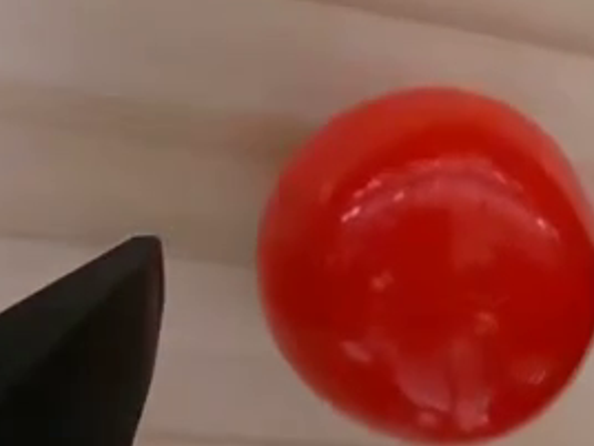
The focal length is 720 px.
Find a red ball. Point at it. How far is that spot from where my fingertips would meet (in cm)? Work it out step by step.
Where the fingertips would meet: at (402, 275), depth: about 10.9 cm
Red ball: at (428, 231), depth: about 9.9 cm
Ahead = object depth - fingertip depth = 9.9 - 10.9 = -1.0 cm
Right of the fingertips: about 0.3 cm
Down from the fingertips: about -0.8 cm
Distance = sqrt(ahead^2 + right^2 + down^2) = sqrt((-1.0)^2 + 0.3^2 + (-0.8)^2) = 1.3 cm
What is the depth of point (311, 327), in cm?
10.4
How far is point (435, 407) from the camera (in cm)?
10.1
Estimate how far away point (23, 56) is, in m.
0.129
